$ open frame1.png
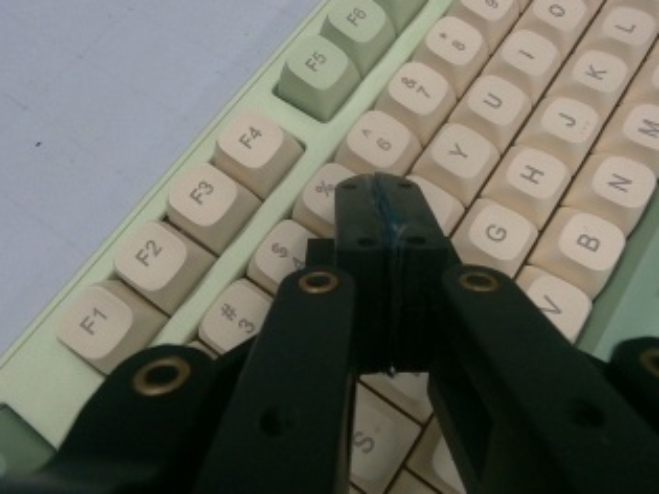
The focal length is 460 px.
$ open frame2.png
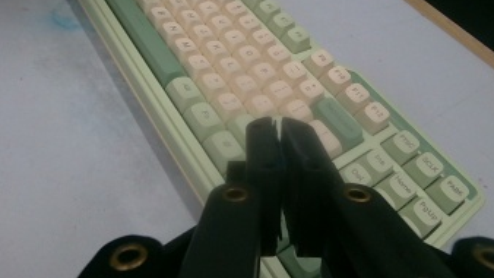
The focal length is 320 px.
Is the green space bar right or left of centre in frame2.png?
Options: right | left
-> left
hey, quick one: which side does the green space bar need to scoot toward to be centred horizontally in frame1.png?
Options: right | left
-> left
